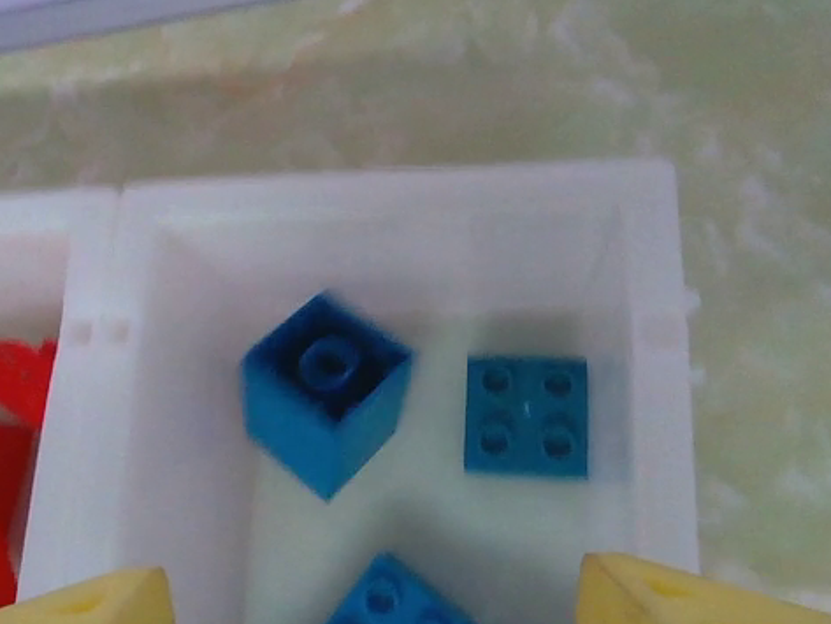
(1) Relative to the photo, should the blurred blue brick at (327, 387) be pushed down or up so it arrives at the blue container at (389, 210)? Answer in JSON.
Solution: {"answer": "up"}
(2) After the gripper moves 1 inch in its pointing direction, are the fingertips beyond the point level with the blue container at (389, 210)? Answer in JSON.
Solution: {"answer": false}
